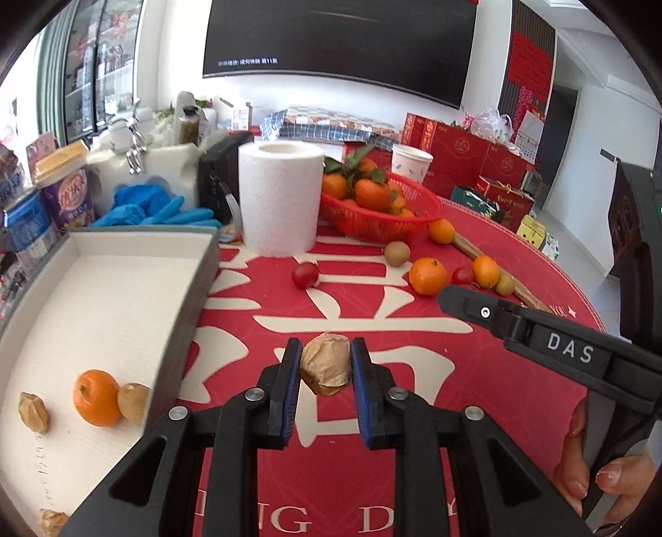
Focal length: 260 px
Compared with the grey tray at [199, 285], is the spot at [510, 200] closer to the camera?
No
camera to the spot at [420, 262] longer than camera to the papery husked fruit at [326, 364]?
Yes
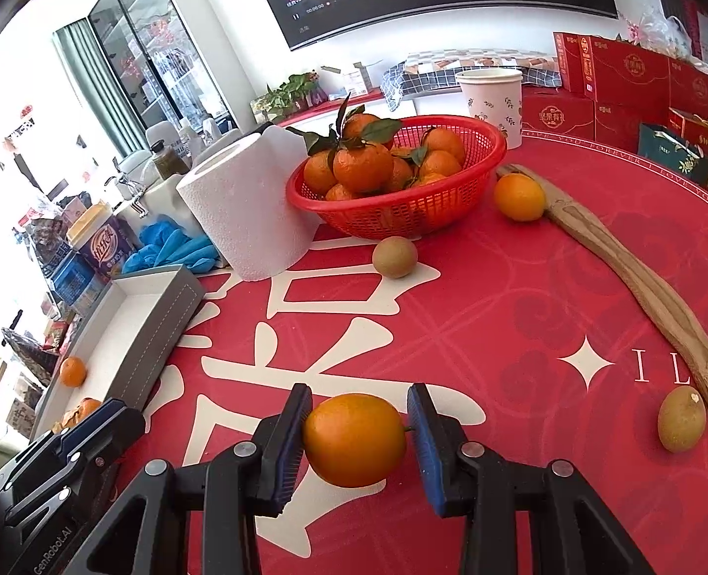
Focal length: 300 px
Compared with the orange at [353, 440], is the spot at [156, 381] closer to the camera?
No
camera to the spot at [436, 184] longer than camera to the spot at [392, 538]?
Yes
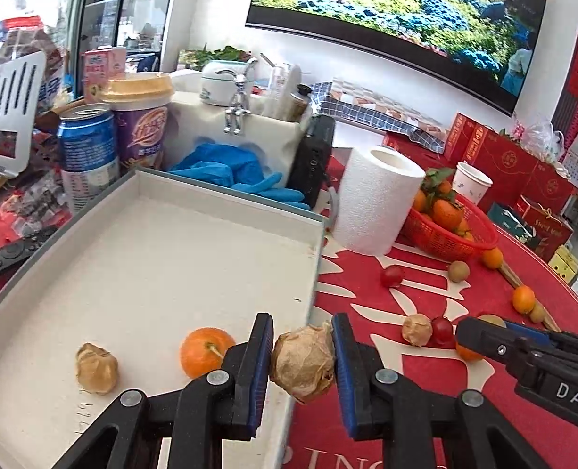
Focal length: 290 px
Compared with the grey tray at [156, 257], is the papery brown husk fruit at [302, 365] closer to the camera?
Yes
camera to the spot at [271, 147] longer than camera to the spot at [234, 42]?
No
